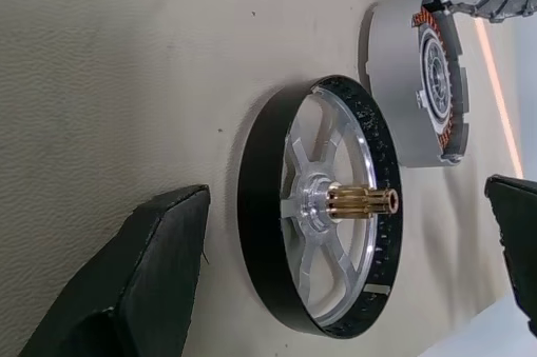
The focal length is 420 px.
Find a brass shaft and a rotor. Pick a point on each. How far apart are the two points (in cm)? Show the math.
Brass shaft: at (364, 201), depth ≈ 13.2 cm
Rotor: at (327, 207), depth ≈ 13.5 cm
Gap across the image ≈ 1.2 cm
Depth gap = 13.5 − 13.2 = 0.3 cm
Distance = √(gap across the image² + depth gap²) = √(1.2² + 0.3²) = 1.2 cm
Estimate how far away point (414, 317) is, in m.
0.21
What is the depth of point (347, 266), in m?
0.16
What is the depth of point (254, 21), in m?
0.13
